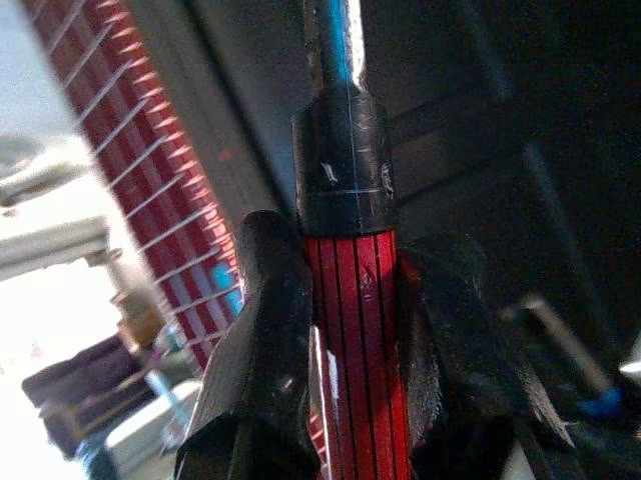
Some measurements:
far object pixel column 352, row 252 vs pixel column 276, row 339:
pixel column 352, row 252
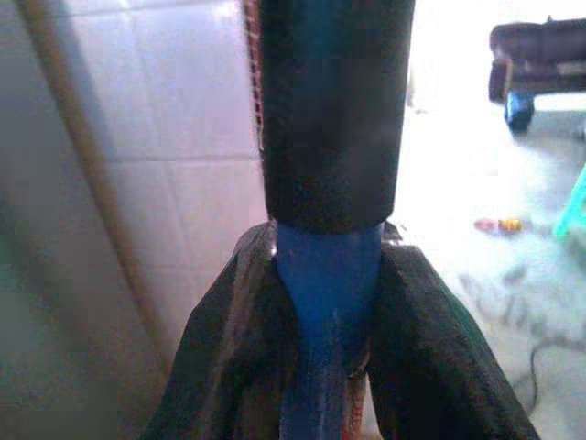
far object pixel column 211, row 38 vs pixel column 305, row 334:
pixel column 211, row 38
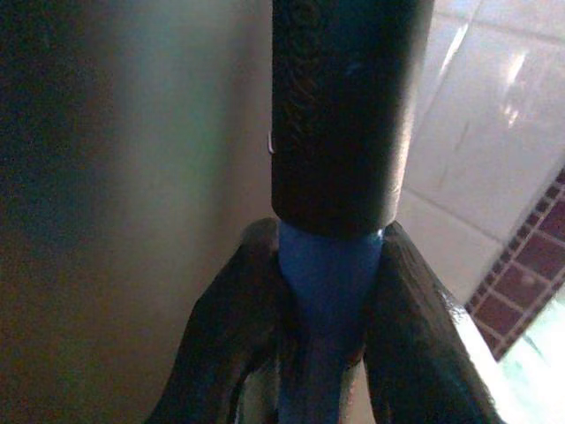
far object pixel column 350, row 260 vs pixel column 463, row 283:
pixel column 463, row 283
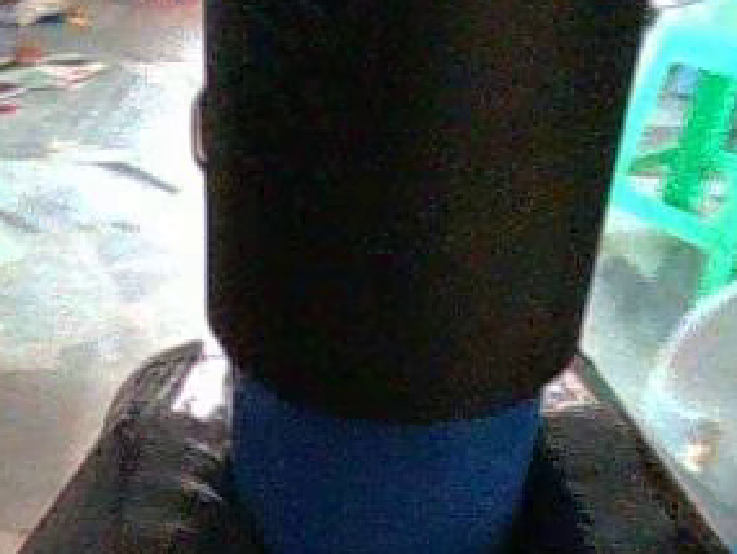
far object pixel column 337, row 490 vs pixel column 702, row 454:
pixel column 702, row 454
